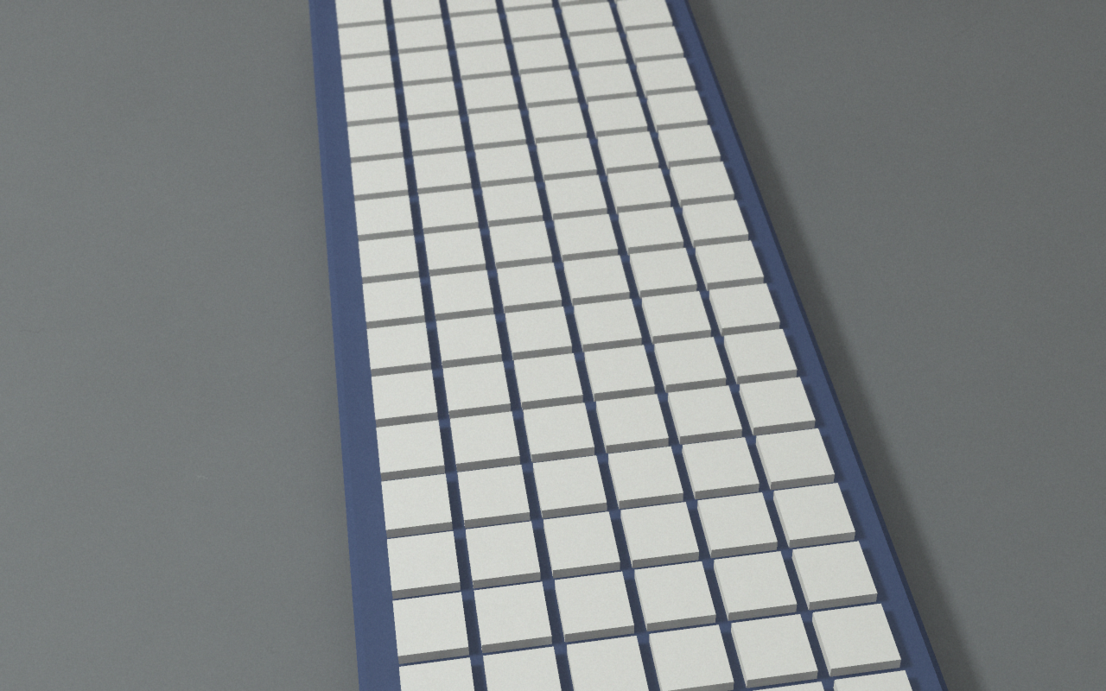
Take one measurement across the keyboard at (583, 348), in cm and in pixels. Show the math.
Real span ≈ 12.9 cm
Opposite edges: (335, 367), (812, 331)
Span in pixels = √((812 − 335)² + (367 − 331)²) = 478 px
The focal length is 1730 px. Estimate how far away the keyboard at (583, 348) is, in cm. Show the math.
Depth = focal length × real span ÷ span in pixels = 1730 × 12.9 ÷ 478 = 46.7 cm
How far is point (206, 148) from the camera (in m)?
0.562
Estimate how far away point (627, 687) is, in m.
0.382
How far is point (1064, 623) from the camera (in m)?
0.413
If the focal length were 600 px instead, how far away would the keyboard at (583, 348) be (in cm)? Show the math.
Depth = focal length × real span ÷ span in pixels = 600 × 12.9 ÷ 478 = 16.2 cm
